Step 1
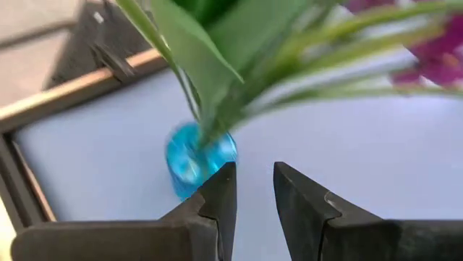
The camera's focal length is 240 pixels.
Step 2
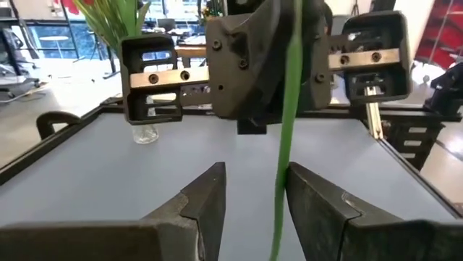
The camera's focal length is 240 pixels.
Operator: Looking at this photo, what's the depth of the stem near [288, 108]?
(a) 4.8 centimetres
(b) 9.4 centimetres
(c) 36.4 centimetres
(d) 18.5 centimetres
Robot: b
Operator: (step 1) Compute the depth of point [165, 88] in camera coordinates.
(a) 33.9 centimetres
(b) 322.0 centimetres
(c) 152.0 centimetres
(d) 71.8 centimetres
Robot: a
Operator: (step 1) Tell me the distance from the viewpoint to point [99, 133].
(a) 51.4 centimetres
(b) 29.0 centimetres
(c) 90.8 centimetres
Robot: b
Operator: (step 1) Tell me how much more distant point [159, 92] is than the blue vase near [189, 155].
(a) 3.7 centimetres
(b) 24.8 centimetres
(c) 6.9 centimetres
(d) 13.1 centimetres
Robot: d
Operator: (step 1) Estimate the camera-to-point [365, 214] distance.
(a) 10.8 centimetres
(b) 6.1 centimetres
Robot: b
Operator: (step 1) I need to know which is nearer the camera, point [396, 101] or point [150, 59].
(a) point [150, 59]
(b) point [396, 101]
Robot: a
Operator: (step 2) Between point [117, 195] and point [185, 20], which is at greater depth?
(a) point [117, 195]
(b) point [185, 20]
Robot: b
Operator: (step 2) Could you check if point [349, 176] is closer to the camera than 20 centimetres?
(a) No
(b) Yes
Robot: a
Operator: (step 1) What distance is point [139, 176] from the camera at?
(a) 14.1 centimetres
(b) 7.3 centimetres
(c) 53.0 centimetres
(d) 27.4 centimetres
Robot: d
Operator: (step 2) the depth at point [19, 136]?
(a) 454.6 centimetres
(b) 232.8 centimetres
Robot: b
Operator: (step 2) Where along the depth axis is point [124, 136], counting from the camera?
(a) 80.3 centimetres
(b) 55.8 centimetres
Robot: b
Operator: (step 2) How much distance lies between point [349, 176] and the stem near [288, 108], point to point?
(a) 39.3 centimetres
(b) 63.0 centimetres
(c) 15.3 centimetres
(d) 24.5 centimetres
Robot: a
